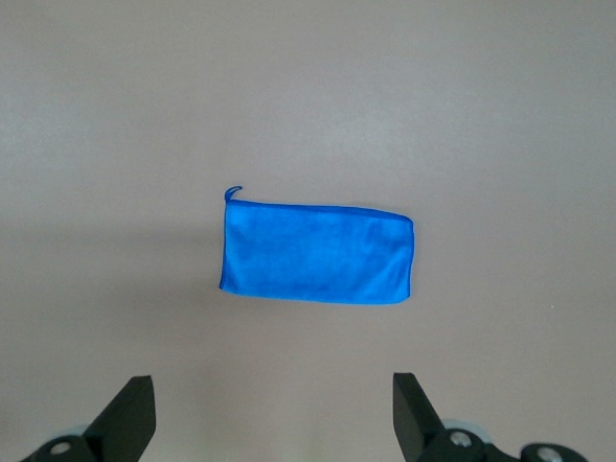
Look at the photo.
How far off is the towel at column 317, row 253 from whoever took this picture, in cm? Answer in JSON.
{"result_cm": 63.3}
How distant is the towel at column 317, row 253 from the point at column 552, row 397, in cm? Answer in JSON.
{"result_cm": 46.3}
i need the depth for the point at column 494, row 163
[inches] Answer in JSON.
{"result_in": 24.2}
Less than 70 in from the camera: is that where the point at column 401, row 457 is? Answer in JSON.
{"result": true}
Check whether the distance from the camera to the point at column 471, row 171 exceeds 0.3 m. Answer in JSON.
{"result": true}
